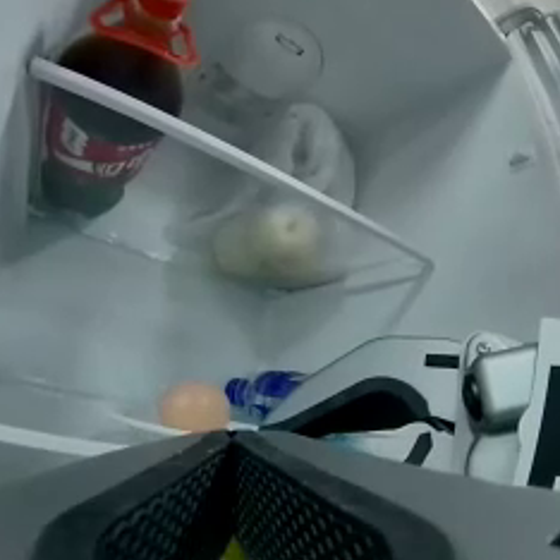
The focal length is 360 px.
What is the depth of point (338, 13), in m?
0.328
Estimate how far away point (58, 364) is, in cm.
39.6
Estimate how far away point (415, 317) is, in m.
0.362
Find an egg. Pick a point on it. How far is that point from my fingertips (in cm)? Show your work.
Where the fingertips would meet: at (257, 419), depth ≈ 11.0 cm
Egg: at (192, 410), depth ≈ 23.1 cm
Forward = object depth - fingertip depth = 23.1 - 11.0 = 12.1 cm
Right of the fingertips ≈ -3.5 cm
Down from the fingertips ≈ 5.3 cm
Straight-line distance = √(forward² + right² + down²) = √(12.1² + (-3.5)² + 5.3²) = 13.7 cm
